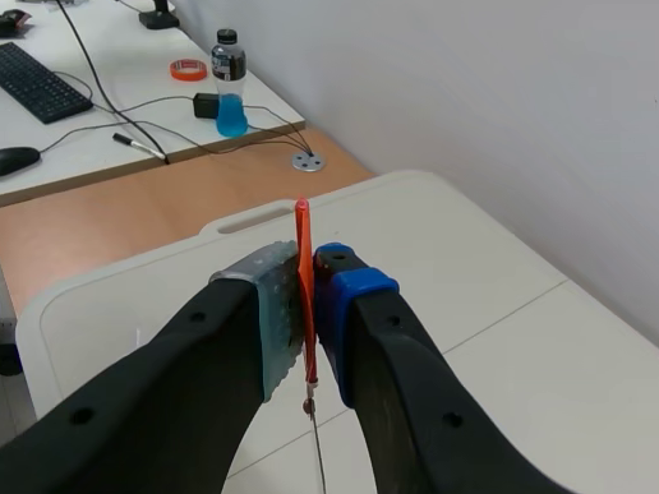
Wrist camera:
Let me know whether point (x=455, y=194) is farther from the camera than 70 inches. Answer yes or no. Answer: no
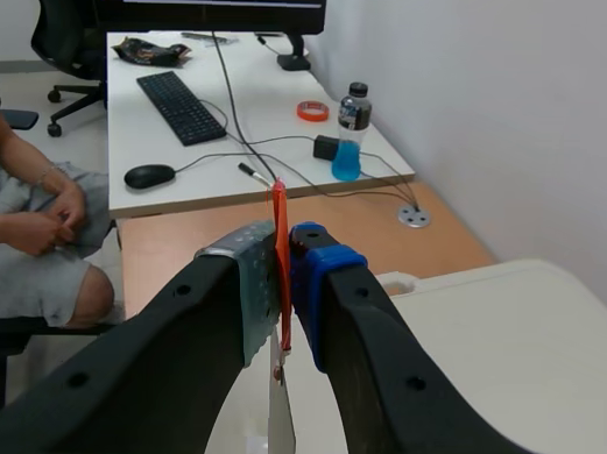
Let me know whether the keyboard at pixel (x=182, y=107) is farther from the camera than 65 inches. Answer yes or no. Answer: no
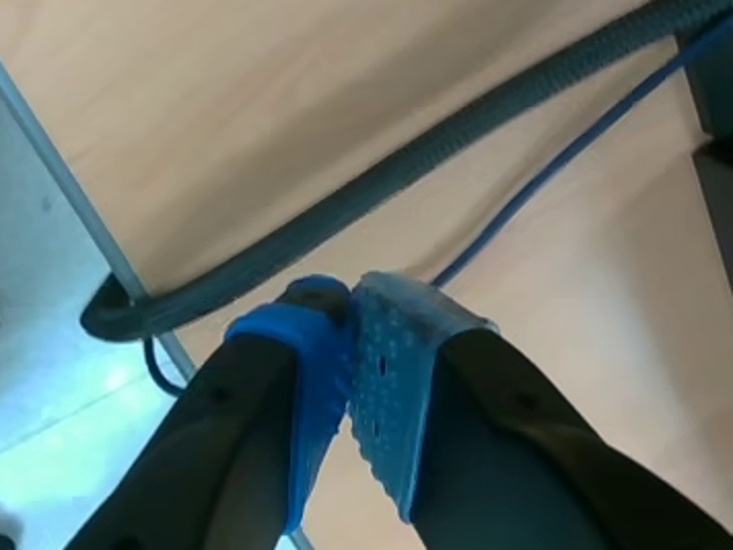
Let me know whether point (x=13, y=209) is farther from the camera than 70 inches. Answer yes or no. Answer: no
